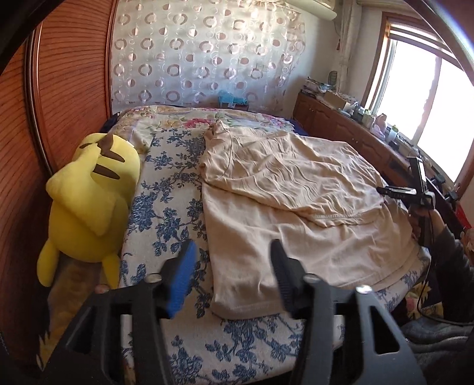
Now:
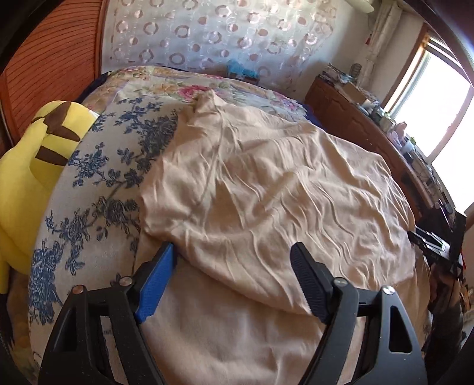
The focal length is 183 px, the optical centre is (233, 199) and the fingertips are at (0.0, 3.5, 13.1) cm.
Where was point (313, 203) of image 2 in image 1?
[285, 166]
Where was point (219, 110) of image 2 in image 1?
[226, 130]
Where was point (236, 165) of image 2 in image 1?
[241, 153]
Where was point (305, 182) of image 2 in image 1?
[280, 159]
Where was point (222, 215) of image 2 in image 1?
[238, 172]
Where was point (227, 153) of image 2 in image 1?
[236, 148]
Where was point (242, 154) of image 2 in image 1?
[243, 148]
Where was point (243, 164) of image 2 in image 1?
[245, 152]
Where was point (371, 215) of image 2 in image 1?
[332, 175]
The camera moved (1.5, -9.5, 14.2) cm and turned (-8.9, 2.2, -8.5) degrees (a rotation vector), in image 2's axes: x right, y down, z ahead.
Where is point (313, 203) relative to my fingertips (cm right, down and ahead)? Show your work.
In image 1: (285, 166)
Lens distortion: small
Without the rotation = (285, 166) rotated by (8.9, -2.2, 8.5) degrees = (286, 144)
Disparity in y = 144 - 203 = -59 px
Pixels from centre = 144 - 199 = -55 px
Depth = (focal length * move down - pixels from centre * move ahead) / disparity = (183 * (-9.5) - (-55) * 14.2) / (-59) = (-1738.5 - (-781)) / (-59) = -957.5 / (-59) = 16.2 cm
Right of the camera: about 7.7 cm
Down from the camera: about 0.4 cm
Offset = (right, down, depth) - fingertips = (7.7, 0.4, 16.2) - (0.0, 3.5, 13.1) = (7.7, -3.1, 3.1) cm
Between the fingers? no
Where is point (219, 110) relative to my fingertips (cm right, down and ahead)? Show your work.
In image 1: (226, 130)
Lens distortion: too large to triangulate
Estimated depth: about 19.5 cm
Right of the camera: about -1.7 cm
Down from the camera: about -10.4 cm
Offset = (right, down, depth) - fingertips = (-1.7, -10.4, 19.5) - (0.0, 3.5, 13.1) = (-1.7, -13.9, 6.4) cm
Between the fingers? no
